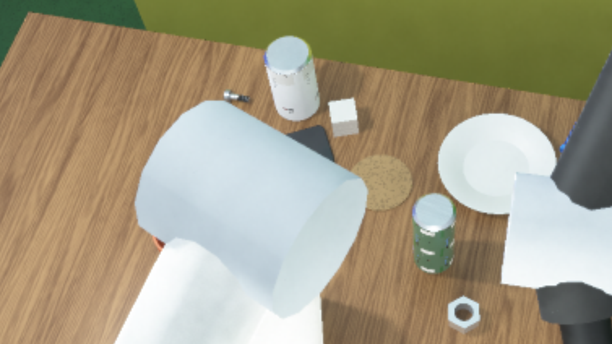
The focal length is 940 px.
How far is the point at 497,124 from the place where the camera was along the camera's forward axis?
1330mm

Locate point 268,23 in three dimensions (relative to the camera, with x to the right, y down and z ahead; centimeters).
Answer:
(-7.4, -29.5, 189.0)

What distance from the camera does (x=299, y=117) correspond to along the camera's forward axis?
137.4 cm

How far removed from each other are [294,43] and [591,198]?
2.008 ft

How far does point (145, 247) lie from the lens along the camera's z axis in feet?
4.292

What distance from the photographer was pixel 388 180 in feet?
4.311

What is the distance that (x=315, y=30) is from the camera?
1866 millimetres

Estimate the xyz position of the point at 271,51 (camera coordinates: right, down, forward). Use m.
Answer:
(-0.047, -0.166, 1.303)

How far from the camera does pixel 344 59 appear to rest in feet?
6.307

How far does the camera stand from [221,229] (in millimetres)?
604

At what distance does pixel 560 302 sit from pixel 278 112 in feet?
2.204

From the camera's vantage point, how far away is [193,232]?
2.026 ft
